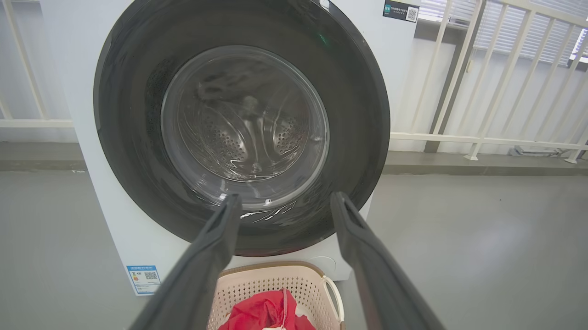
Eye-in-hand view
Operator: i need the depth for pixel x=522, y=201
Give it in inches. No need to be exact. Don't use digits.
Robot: forty-seven inches
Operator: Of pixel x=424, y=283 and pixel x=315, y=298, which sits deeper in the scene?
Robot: pixel x=424, y=283
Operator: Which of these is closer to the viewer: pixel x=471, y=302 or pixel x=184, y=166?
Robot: pixel x=184, y=166
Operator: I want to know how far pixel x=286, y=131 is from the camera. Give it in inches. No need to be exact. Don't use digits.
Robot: nineteen inches
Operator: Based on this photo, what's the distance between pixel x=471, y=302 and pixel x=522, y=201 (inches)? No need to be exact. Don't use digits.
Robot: thirty-eight inches
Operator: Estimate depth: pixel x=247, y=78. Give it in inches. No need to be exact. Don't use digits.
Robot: sixteen inches
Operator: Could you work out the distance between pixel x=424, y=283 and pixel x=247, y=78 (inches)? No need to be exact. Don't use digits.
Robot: thirty-one inches
